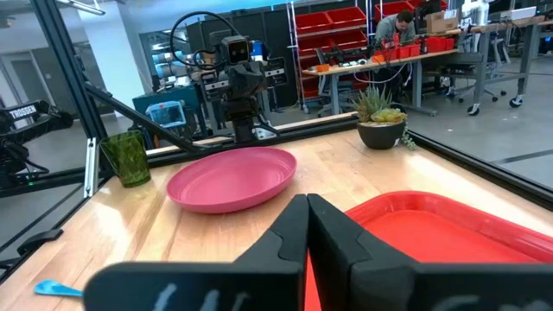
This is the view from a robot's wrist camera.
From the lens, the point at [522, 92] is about 309.7 cm away.
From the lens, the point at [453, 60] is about 319.1 cm away.
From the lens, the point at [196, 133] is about 320.6 cm away.
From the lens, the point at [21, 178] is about 70.9 cm away.
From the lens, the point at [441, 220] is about 34.8 cm away.
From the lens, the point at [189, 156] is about 73.3 cm away.
